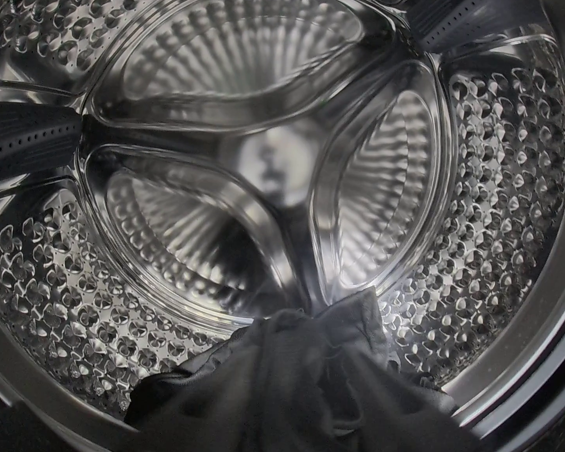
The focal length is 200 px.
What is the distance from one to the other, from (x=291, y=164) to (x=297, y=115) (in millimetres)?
50

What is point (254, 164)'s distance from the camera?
207 mm

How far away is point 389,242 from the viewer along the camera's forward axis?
269mm

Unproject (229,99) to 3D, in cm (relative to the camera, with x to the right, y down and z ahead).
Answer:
(-5.4, -12.7, 18.5)

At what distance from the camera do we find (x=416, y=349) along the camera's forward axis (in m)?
0.183

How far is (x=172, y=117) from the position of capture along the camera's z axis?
0.605 feet

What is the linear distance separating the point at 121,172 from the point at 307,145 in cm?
22.6

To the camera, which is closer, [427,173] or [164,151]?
[164,151]

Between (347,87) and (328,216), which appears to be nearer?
(347,87)

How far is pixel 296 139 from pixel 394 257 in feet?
0.706

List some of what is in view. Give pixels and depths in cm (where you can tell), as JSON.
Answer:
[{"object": "steel drum", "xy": [273, 161], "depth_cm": 20.9}, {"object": "dark garment", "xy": [297, 402]}]

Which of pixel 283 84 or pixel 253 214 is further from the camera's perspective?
pixel 253 214

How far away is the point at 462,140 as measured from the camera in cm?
19.1

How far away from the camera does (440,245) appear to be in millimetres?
227

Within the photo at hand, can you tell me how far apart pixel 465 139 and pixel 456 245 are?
13.6 centimetres

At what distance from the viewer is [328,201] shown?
9.11 inches

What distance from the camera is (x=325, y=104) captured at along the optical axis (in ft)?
0.618

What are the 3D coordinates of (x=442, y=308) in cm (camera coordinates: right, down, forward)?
(18.8, 9.6, 18.6)
